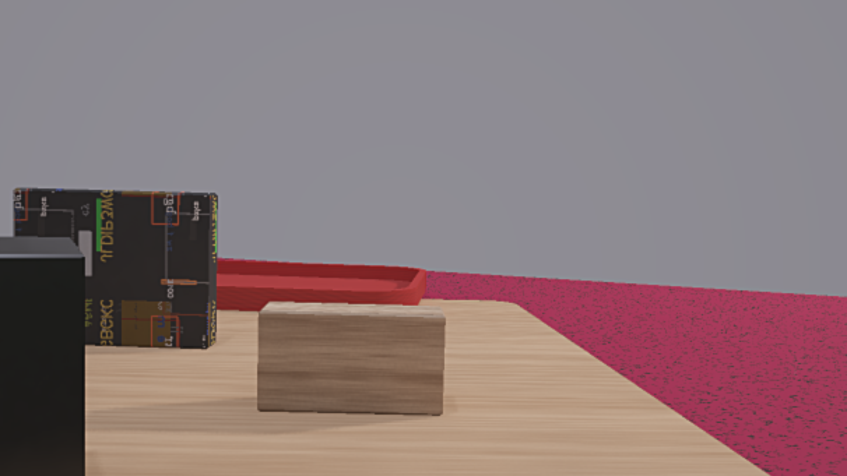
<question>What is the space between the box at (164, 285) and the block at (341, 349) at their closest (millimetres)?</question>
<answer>76</answer>
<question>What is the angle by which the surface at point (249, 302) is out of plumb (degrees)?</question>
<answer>0</answer>
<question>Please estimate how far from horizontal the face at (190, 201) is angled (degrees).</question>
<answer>87</answer>
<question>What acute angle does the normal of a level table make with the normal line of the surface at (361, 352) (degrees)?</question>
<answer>90</answer>
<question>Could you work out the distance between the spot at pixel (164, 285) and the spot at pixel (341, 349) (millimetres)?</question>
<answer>111</answer>
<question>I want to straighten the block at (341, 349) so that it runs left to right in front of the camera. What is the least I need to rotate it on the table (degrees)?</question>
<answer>2</answer>
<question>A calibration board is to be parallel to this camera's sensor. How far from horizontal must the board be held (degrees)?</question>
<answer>87</answer>
